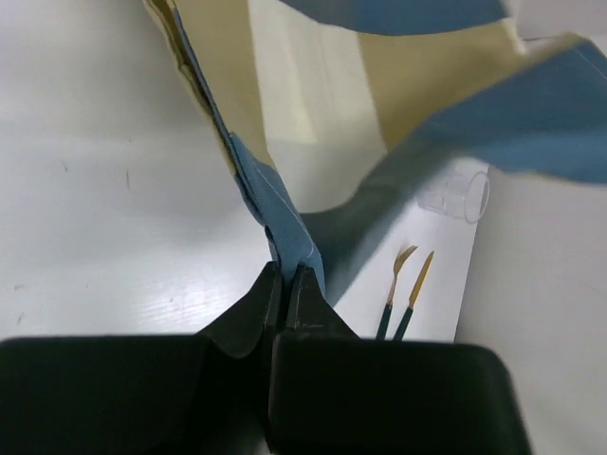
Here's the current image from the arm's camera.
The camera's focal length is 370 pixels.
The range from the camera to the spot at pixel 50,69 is 25.7 cm.
